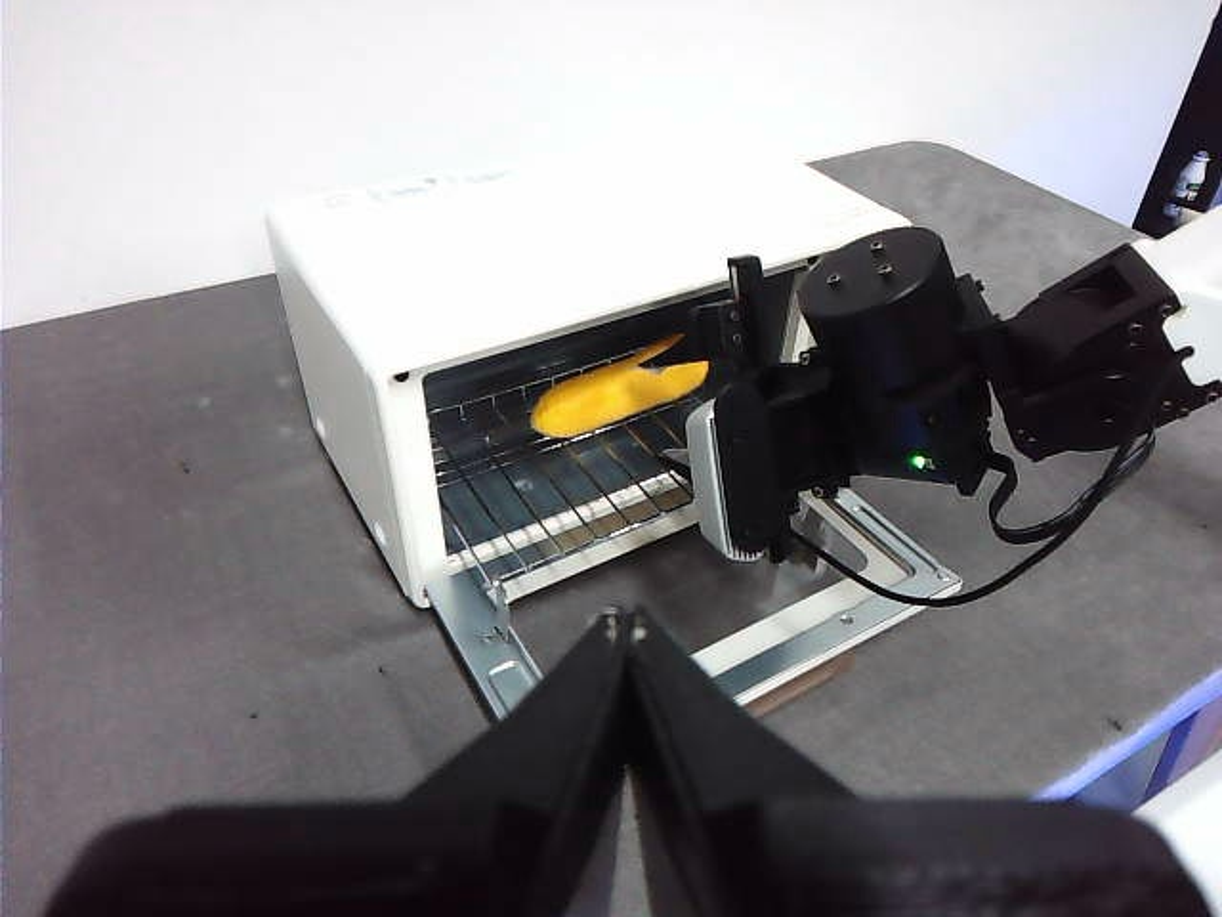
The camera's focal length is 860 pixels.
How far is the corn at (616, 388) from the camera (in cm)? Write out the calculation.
Real span ≈ 3.3 cm
Opposite edges: (607, 366), (628, 417)
Span in the image = sqrt((628 - 607)^2 + (417 - 366)^2) = 55 px
Distance from the camera = focal length * real span / span in the image = 860 * 3.3 / 55 = 51.6 cm
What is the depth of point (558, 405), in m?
0.510
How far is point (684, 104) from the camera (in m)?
0.981
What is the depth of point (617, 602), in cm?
56.3
